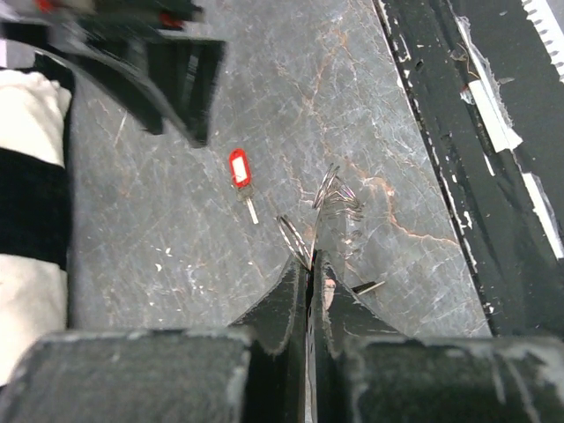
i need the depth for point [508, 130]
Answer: It's about 301 millimetres away.
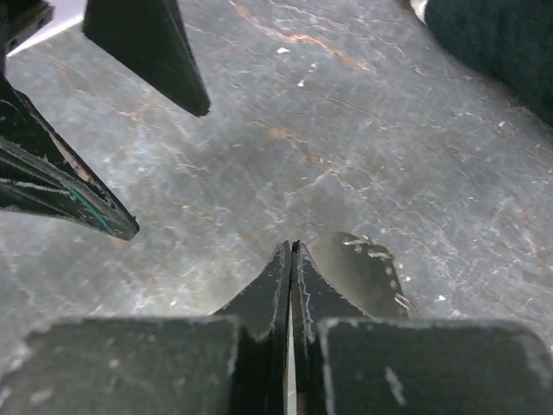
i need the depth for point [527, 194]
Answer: It's about 274 millimetres away.
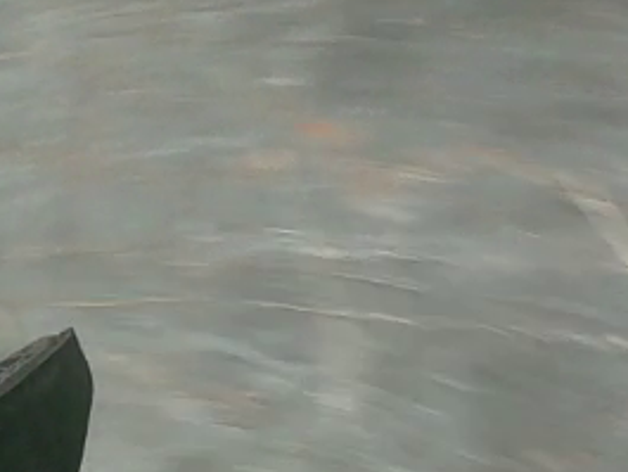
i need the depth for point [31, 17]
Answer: It's about 341 millimetres away.
